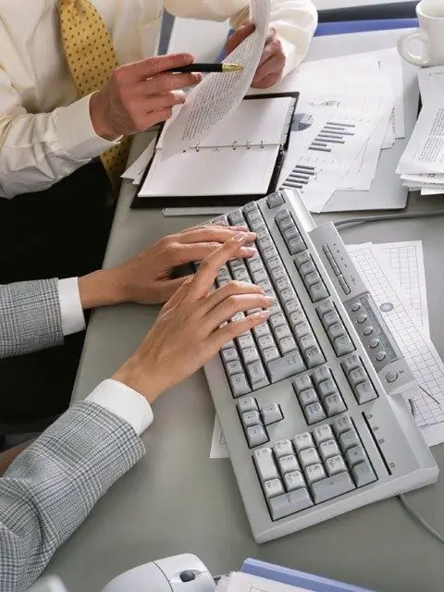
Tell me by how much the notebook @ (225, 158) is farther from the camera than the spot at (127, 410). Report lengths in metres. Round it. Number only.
0.29
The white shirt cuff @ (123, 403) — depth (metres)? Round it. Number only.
1.14
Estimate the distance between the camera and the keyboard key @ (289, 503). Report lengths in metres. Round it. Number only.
1.04
